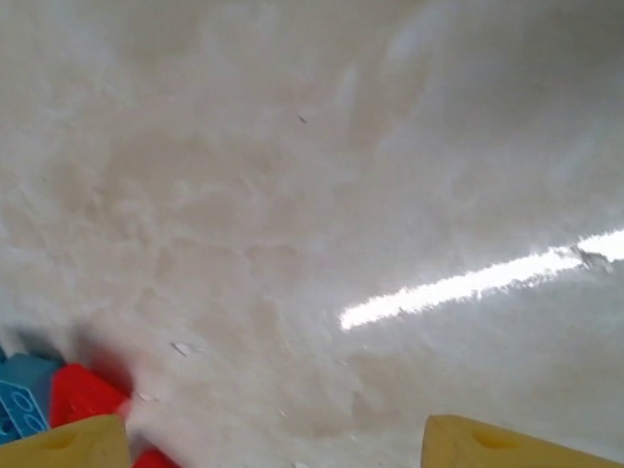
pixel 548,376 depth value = 6.1 in
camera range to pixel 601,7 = 4.2 in
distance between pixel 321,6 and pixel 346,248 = 2.7 in
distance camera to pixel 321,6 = 5.0 in
